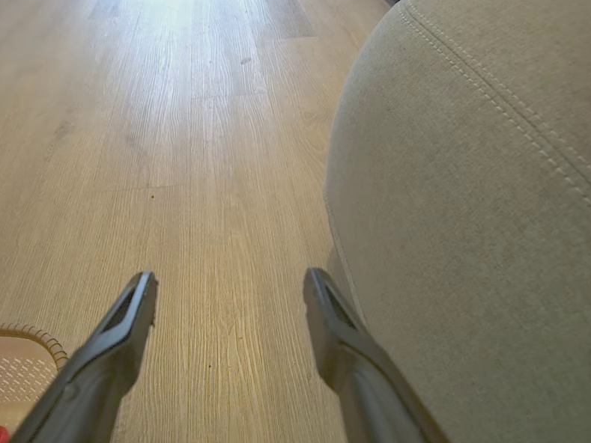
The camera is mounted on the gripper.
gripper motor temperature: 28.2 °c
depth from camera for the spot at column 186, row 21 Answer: about 1201 millimeters
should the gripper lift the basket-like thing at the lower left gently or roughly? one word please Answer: gently
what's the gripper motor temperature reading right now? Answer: 28.2 °c
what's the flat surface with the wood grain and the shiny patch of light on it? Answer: that's the floor.
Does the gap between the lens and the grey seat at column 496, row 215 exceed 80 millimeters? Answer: yes
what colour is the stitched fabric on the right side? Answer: greyish beige
